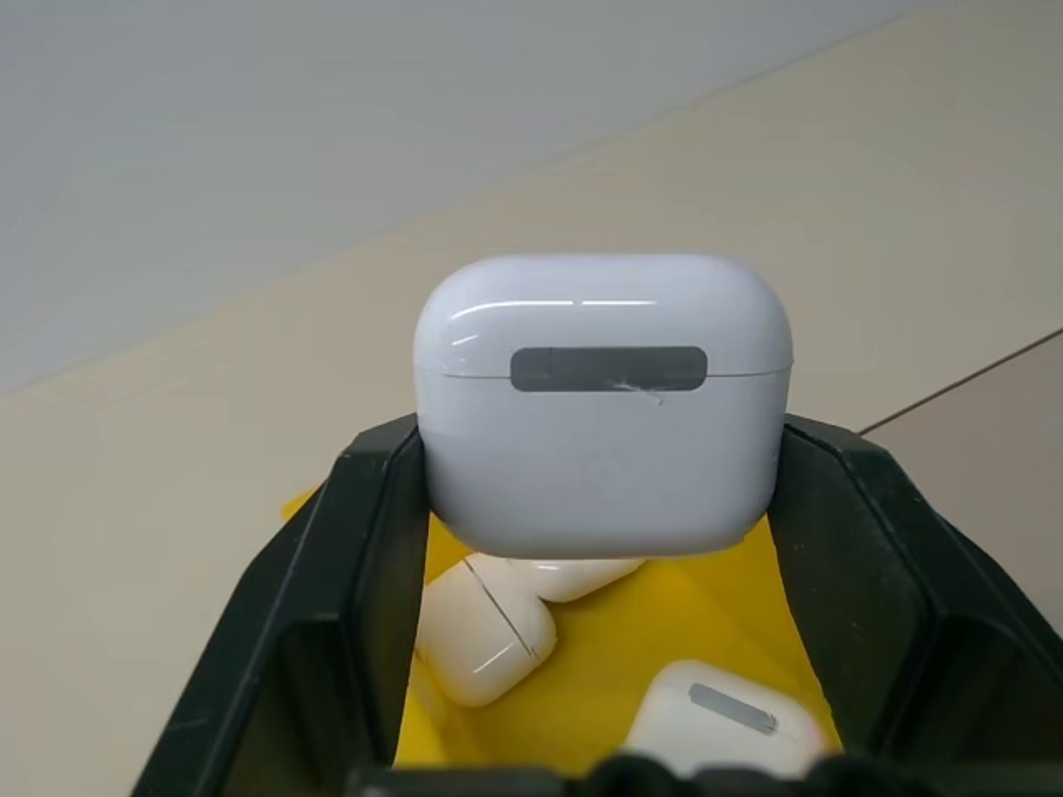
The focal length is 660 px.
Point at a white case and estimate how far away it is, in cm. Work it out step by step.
Position in the image: (603, 391)
Edge pixels: (418, 408), (785, 404)
Apparent size = sqrt((785 - 418)^2 + (408 - 404)^2) = 367 px
Physical size: about 4.8 cm
Depth = focal length * physical size / apparent size = 660 * 4.8 / 367 = 8.6 cm
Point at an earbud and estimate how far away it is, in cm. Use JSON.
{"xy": [485, 631], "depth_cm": 21.9}
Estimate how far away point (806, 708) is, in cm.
17.9
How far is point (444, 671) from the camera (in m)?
0.21
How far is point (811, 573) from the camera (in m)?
0.08
